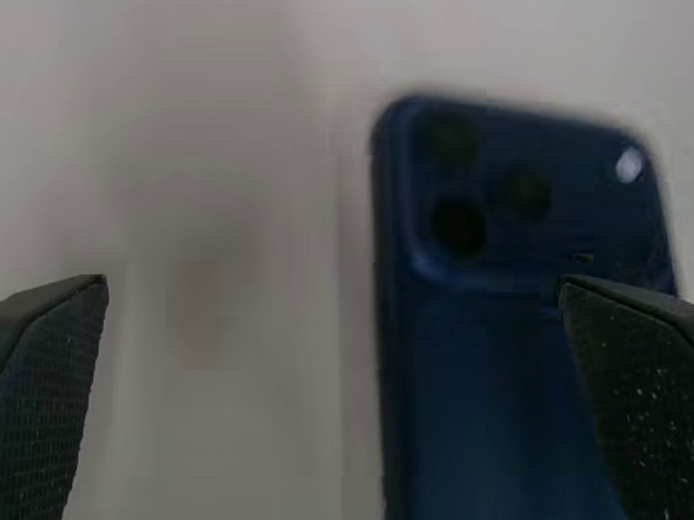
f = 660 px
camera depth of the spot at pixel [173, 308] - 11 cm
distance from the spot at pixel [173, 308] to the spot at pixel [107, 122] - 4 cm
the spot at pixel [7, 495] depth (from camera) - 6 cm
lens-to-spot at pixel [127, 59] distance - 12 cm
